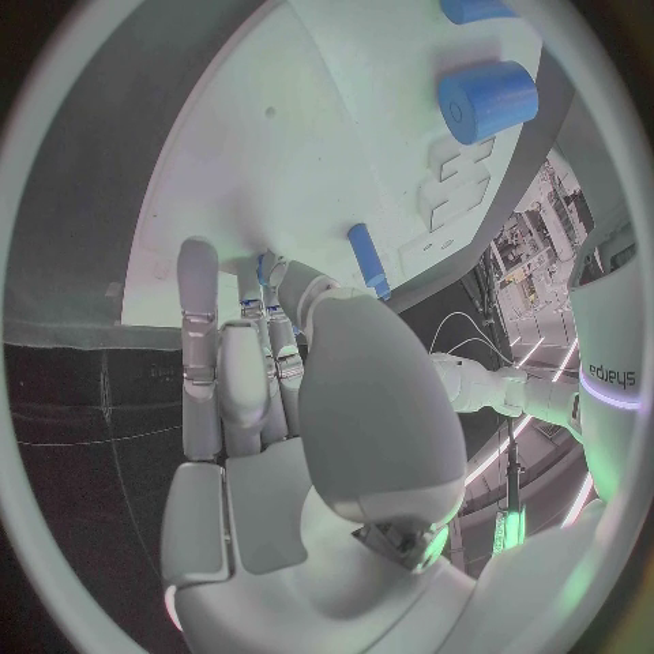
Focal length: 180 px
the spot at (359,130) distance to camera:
3 inches
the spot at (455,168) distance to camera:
4 inches
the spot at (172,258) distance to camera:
4 inches
